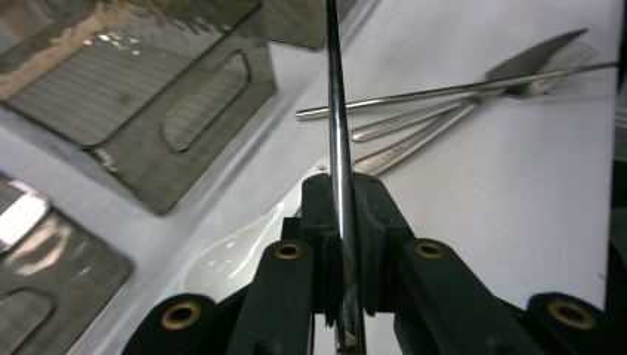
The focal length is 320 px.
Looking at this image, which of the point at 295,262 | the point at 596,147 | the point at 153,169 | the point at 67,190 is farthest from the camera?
the point at 67,190

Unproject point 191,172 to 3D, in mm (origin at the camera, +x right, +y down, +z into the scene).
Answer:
(-86, -4, 226)

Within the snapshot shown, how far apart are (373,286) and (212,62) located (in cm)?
17.7

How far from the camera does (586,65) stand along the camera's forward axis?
0.259 meters

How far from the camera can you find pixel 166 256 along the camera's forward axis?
20.5 centimetres

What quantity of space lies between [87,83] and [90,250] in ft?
0.751

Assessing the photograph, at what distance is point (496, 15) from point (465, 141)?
175 millimetres

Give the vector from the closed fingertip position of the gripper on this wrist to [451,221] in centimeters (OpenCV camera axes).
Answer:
(7.6, 2.0, 8.5)

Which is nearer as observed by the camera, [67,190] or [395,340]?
[395,340]

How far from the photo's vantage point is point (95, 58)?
1.126 feet

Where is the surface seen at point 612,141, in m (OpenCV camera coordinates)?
(0.207, -0.025, 0.220)

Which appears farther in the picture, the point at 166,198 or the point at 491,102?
the point at 491,102

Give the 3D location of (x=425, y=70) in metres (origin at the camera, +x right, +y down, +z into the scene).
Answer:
(0.098, -0.094, 0.281)

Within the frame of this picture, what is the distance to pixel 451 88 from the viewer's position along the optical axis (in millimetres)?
254

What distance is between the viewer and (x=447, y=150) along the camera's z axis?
23.0cm

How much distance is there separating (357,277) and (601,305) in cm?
16.3

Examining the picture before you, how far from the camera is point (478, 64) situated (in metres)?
0.279

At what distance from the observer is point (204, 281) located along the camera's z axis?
186mm

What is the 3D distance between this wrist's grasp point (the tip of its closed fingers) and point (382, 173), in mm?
117

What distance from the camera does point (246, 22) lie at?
8.45 inches

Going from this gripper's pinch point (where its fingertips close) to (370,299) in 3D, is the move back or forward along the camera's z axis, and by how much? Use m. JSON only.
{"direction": "back", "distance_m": 0.034}

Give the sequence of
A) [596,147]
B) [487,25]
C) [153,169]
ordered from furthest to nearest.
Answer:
[487,25] > [596,147] > [153,169]

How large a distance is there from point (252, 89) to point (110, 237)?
14.6 cm

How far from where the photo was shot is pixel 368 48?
0.307 metres

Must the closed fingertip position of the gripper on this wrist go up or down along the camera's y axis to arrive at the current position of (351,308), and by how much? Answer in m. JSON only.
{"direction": "down", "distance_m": 0.025}

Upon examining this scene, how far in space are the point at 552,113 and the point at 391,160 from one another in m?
0.130

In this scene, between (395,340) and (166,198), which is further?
(166,198)
